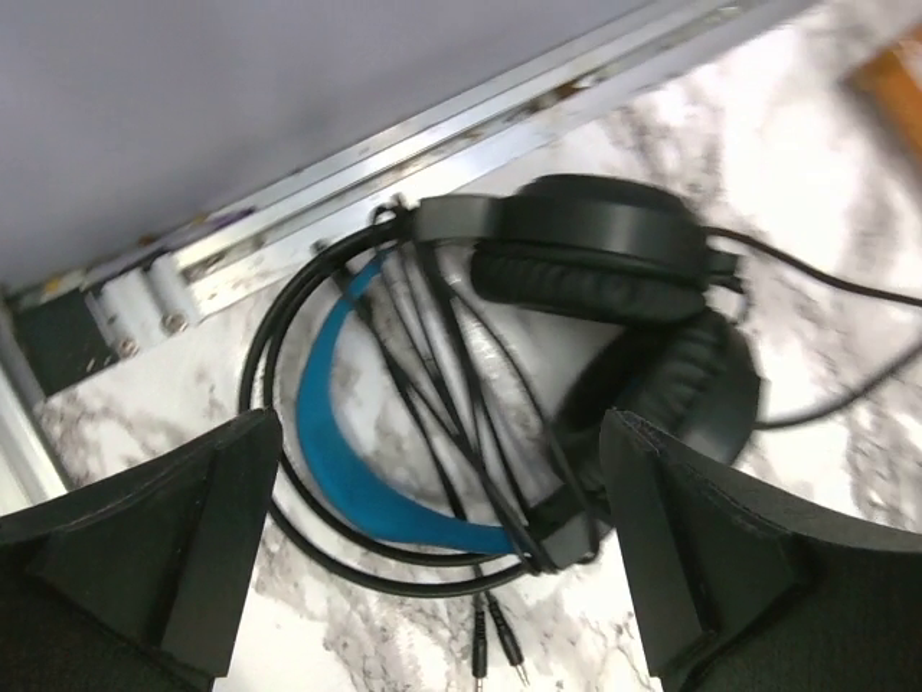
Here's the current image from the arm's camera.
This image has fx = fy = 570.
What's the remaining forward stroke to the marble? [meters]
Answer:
0.208 m
